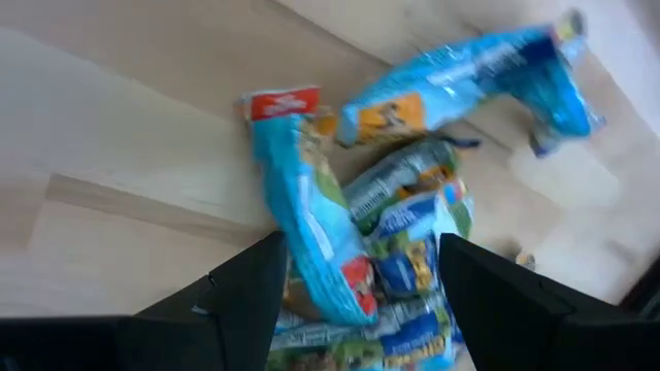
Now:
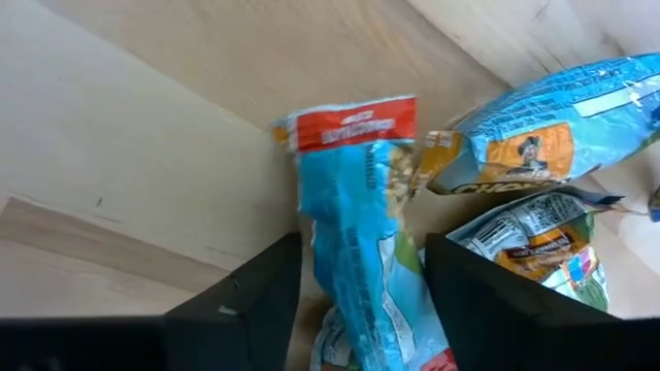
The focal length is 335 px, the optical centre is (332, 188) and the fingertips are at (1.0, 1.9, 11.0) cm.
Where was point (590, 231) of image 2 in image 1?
[455, 167]
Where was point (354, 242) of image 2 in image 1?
[280, 181]
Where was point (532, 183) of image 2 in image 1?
[401, 135]
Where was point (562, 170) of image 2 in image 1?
[417, 125]
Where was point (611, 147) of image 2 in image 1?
[454, 105]
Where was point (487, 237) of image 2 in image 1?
[386, 176]
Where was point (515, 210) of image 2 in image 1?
[405, 154]
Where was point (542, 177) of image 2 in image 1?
[404, 131]
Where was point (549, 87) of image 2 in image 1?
[407, 67]
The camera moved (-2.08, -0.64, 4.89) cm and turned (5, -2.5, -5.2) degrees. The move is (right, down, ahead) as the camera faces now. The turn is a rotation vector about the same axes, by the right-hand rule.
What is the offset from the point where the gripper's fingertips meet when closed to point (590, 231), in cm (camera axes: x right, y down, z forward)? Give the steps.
Same point in image 1: (455, 167)
Lens distortion: small
With the camera's turn undone = (455, 167) rotated by (-5, 2.5, 5.2) degrees = (472, 208)
Shift in x = 472 − 590 = -118 px
Pixels from centre = 472 − 332 = 140 px
Depth = (focal length × move right − pixels from centre × move ahead) / shift = (335 × (-2.08) − 140 × 4.89) / (-118) = (-696.8 − 684.6) / (-118) = -1381.4 / (-118) = 11.7 cm
Right of the camera = (x − centre x) × depth / focal length = (590 − 332) × 11.7 / 335 = 9.0 cm
Down from the camera = (y − centre y) × depth / focal length = (231 − 188) × 11.7 / 335 = 1.5 cm
From the fingertips = (right, down, depth) − fingertips = (9.0, 1.5, 11.7) − (1.0, 1.9, 11.0) = (8.0, -0.4, 0.7) cm
Would the fingertips close on that exact spot? no
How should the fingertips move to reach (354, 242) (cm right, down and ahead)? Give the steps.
Same point in image 1: (280, 181)
Lens distortion: small
With the camera's turn undone = (280, 181) rotated by (-5, 2.5, 5.2) degrees = (294, 206)
Shift in x = 294 − 354 = -60 px
Pixels from centre = 294 − 332 = -38 px
Depth = (focal length × move right − pixels from centre × move ahead) / shift = (335 × (-2.08) − (-38) × 4.89) / (-60) = (-696.8 − (-185.82)) / (-60) = -510.98 / (-60) = 8.5 cm
Right of the camera = (x − centre x) × depth / focal length = (354 − 332) × 8.5 / 335 = 0.6 cm
Down from the camera = (y − centre y) × depth / focal length = (242 − 188) × 8.5 / 335 = 1.4 cm
From the fingertips = (right, down, depth) − fingertips = (0.6, 1.4, 8.5) − (1.0, 1.9, 11.0) = (-0.4, -0.5, -2.5) cm
Would the fingertips close on that exact spot? maybe
